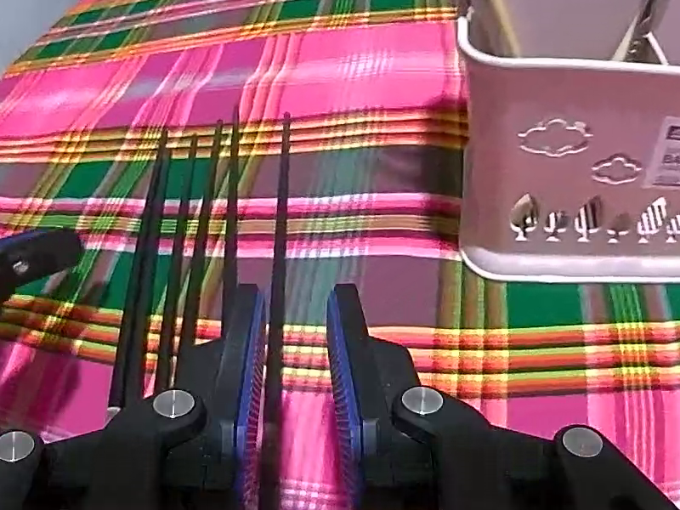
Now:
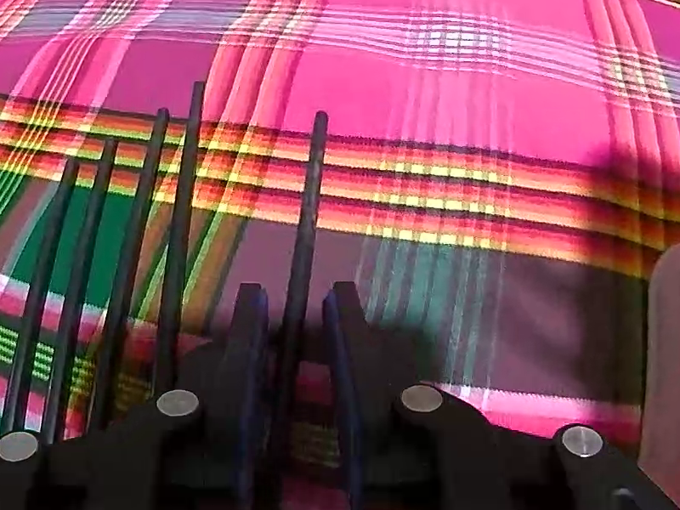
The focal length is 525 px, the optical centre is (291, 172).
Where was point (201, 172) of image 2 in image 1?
[241, 141]
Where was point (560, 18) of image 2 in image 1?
[424, 45]
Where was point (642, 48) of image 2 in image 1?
hidden
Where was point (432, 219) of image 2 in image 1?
[348, 140]
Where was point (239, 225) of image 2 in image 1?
[261, 157]
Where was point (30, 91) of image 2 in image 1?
[142, 124]
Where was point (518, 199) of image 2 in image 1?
[390, 125]
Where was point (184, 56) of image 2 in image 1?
[226, 97]
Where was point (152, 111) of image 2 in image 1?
[213, 122]
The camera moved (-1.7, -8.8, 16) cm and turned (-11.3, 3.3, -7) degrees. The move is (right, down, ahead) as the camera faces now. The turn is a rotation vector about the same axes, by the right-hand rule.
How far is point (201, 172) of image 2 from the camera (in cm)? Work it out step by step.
Match in image 1: (241, 141)
Lens distortion: small
With the camera's turn undone = (241, 141) rotated by (11.3, -3.3, 7) degrees = (219, 26)
Disparity in y = 26 - 172 = -146 px
Pixels from centre = 26 - 172 = -146 px
Depth = (focal length · move down - pixels from centre · move ahead) / disparity = (525 · (-8.8) - (-146) · 16) / (-146) = (-4620 - (-2336)) / (-146) = -2284 / (-146) = 15.6 cm
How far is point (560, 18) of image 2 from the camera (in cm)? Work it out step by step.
Match in image 1: (424, 45)
Lens distortion: too large to triangulate
Depth by eye ≈ 18.1 cm
